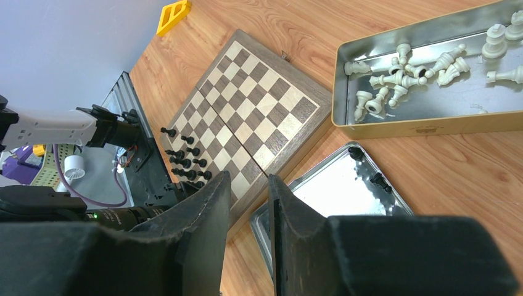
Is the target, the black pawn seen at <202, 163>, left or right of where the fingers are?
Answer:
left
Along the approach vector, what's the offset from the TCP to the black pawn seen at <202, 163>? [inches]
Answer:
7.5 inches
